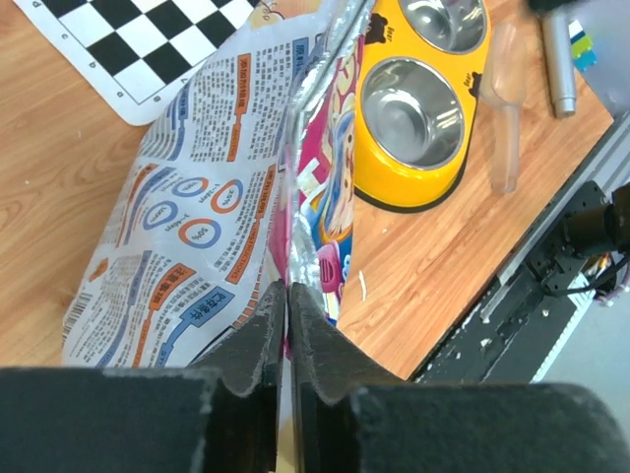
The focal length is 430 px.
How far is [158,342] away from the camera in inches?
7.60

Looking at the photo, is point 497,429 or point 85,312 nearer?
point 497,429

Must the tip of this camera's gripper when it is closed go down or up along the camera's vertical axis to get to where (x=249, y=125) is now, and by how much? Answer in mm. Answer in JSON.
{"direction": "up", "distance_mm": 90}

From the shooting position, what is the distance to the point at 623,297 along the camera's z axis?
641 millimetres

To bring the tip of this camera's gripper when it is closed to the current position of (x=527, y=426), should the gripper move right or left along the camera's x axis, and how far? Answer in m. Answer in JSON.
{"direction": "right", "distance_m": 0.026}

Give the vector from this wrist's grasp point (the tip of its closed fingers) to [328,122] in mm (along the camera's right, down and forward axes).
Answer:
(15, -67, 31)

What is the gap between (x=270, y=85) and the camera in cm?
26.4

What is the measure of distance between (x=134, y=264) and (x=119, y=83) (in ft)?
0.847

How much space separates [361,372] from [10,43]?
468 mm

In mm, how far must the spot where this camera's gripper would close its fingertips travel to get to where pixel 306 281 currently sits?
8

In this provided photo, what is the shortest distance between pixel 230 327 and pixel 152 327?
38 mm

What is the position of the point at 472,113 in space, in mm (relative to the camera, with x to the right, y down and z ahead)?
(191, -150, 532)

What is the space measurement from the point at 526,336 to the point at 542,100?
1.182ft

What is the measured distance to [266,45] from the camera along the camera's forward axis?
0.864 feet

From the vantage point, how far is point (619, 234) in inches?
20.70

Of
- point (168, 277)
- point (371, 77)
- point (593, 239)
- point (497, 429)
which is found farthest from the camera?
point (593, 239)

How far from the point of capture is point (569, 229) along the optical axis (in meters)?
0.601

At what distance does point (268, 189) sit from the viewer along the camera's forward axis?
0.786 feet

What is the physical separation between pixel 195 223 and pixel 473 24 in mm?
513

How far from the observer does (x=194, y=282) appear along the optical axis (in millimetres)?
216

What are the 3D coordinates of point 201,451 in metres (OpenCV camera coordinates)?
(-0.008, 0.016, 0.030)

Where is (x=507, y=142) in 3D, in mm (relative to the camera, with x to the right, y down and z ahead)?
(250, -123, 569)

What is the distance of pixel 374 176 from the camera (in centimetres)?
48.2

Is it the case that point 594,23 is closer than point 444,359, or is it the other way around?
point 444,359

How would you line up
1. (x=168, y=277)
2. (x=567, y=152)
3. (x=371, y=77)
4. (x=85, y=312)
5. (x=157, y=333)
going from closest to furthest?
(x=157, y=333) < (x=168, y=277) < (x=85, y=312) < (x=371, y=77) < (x=567, y=152)

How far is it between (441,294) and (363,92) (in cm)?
25.1
